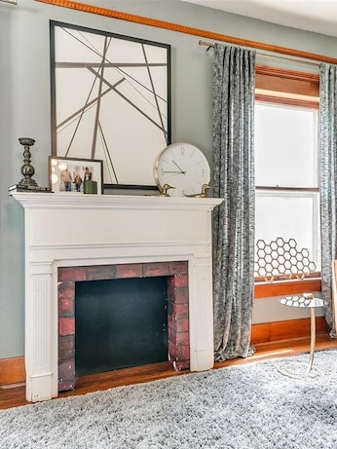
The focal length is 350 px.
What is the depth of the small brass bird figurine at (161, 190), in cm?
271.5
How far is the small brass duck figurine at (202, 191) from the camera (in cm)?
279.3
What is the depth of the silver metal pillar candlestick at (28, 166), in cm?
233.4
